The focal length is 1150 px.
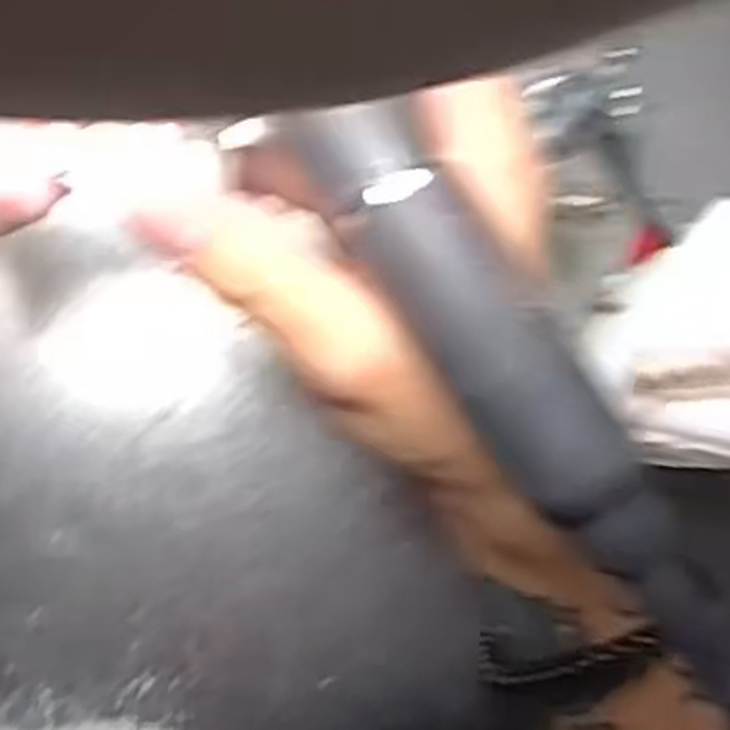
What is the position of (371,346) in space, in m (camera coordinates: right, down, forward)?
(0.001, -0.004, 0.243)

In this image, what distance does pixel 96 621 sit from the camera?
36.0cm

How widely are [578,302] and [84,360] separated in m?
0.158

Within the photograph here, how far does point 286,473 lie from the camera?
369mm

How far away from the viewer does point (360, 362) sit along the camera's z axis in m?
0.245

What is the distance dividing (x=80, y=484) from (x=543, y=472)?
17.9 cm

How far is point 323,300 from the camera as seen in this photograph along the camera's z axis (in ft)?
0.794

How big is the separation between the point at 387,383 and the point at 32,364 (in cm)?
15.6

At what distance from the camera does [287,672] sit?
0.365 meters

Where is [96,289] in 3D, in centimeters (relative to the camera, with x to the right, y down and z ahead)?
(-8.6, -2.4, 36.0)

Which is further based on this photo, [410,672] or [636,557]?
[410,672]

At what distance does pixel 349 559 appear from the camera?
0.369 m

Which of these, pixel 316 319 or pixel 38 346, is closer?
pixel 316 319

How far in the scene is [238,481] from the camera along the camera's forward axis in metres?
0.367

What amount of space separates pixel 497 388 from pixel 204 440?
0.513ft

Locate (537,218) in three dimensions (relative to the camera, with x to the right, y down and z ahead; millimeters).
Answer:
(35, -30, 247)

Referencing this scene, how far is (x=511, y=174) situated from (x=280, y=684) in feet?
0.636

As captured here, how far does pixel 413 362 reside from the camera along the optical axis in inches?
9.54

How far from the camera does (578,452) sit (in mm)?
230

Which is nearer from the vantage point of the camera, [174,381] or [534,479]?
[534,479]

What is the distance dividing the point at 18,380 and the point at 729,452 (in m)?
0.208
